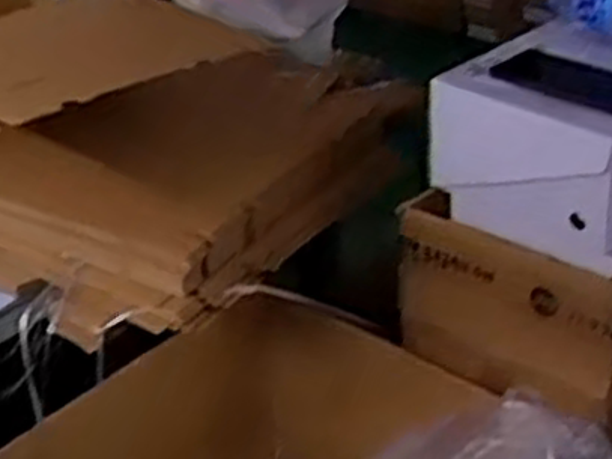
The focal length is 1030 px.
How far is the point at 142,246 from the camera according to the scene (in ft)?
3.433

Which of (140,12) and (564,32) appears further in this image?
(140,12)

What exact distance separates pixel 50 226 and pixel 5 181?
7.9cm

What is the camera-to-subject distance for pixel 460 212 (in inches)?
42.35

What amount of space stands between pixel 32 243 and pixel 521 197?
0.523 m

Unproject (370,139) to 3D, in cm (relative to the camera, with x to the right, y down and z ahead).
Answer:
(8.2, -11.3, 130.2)

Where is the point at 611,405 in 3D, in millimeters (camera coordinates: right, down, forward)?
(309, 178, 1019)

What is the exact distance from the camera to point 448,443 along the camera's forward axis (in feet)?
3.535

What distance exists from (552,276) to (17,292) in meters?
0.568

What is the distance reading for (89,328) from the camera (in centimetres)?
106.9

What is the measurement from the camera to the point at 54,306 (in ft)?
3.534

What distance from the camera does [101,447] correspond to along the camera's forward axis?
1.417 m

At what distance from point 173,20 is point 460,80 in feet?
1.614

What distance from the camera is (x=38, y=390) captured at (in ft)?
3.624

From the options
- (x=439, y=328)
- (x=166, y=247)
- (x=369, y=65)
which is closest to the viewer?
(x=166, y=247)

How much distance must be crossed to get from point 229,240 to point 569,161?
0.339 m

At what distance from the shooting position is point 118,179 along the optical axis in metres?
1.159

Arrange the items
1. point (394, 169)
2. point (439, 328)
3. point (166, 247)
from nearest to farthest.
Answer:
point (166, 247), point (439, 328), point (394, 169)

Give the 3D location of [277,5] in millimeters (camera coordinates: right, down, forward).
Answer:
(-41, -328, 1540)

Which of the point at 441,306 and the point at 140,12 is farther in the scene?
the point at 140,12

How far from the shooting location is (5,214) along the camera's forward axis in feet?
3.787

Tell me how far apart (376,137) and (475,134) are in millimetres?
330
